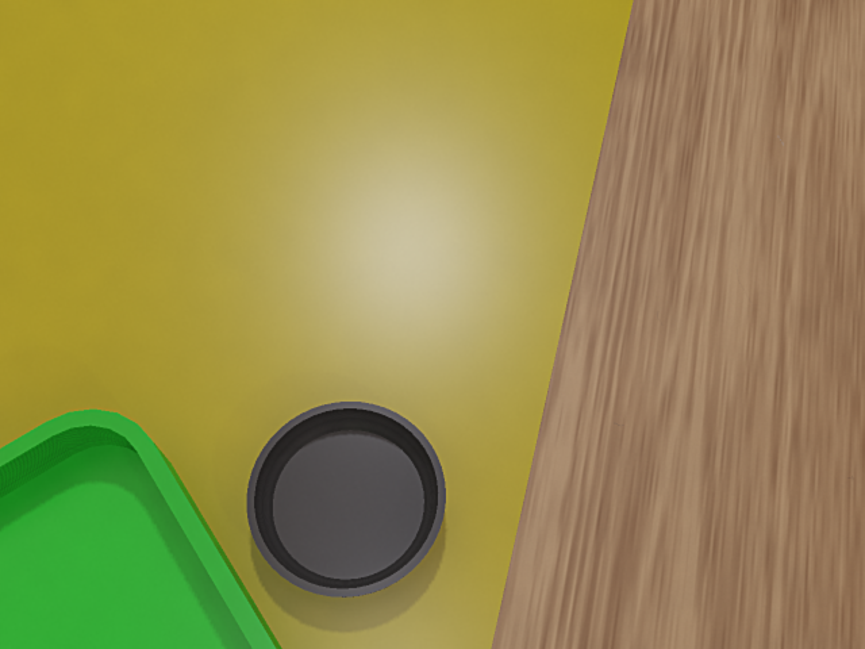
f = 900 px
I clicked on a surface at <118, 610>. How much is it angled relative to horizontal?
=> Approximately 0 deg.
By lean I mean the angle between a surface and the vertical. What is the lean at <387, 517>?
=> Approximately 90 deg.
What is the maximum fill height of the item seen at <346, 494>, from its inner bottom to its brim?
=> Approximately 1.2 cm.
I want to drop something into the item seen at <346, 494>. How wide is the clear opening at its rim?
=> Approximately 7.5 cm.
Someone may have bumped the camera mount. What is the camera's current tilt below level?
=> Approximately 64 deg.
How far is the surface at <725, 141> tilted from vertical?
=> Approximately 90 deg.
